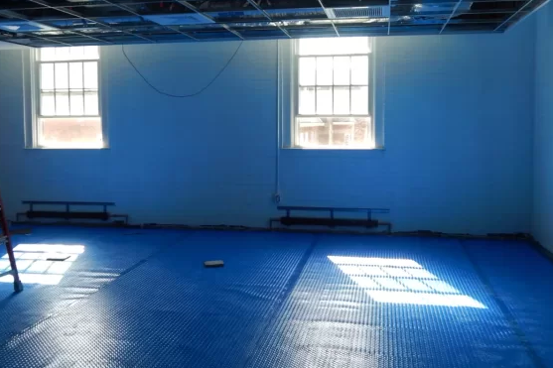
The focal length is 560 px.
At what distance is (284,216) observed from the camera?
8101mm

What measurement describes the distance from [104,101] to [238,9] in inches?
158

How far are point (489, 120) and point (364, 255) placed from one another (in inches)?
101

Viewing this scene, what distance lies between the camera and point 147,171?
8.41 metres

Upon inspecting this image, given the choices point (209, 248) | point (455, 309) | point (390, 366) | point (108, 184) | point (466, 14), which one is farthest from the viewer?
point (108, 184)

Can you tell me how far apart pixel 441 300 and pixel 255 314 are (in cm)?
168

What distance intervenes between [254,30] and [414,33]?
1883 mm

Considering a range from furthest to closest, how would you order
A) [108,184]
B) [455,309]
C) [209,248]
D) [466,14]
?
[108,184], [209,248], [466,14], [455,309]

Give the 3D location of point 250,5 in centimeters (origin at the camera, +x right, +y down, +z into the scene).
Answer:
(-24, -165, 507)

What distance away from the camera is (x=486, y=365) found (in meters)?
3.77

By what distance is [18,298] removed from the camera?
514cm

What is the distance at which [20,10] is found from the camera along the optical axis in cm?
517

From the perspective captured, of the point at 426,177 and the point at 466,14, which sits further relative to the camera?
the point at 426,177

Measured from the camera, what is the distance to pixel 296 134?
26.4 feet

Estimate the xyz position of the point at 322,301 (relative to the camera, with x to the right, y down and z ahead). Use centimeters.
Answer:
(40, 104, 506)

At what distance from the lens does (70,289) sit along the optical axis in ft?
17.8

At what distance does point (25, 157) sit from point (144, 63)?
247cm

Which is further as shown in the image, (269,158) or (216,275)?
(269,158)

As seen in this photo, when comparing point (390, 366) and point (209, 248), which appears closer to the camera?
point (390, 366)

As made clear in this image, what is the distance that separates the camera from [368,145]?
784cm

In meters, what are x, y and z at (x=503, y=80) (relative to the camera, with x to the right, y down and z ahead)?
(2.97, -1.36, 7.38)

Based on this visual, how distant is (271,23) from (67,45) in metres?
2.96

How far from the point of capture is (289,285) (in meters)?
5.53
